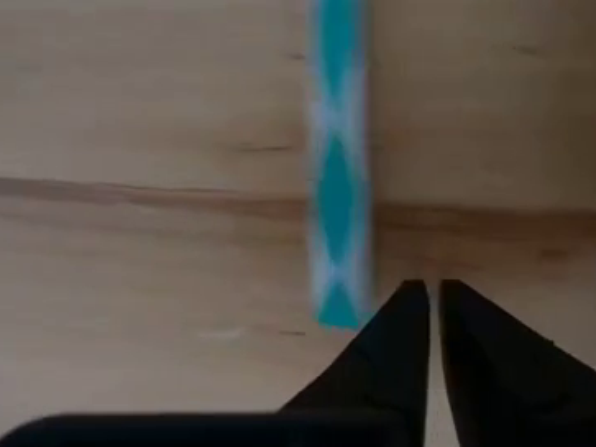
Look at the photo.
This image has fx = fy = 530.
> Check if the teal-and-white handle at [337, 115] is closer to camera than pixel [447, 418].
yes
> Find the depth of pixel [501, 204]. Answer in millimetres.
It's roughly 102 millimetres from the lens.
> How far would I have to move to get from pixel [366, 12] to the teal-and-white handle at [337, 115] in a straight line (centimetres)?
About 2.0 centimetres apart.
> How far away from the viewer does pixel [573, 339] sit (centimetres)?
Its depth is about 10.9 centimetres.
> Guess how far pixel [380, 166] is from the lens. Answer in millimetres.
Looks like 106 millimetres.
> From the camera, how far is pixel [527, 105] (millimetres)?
Approximately 94 millimetres.
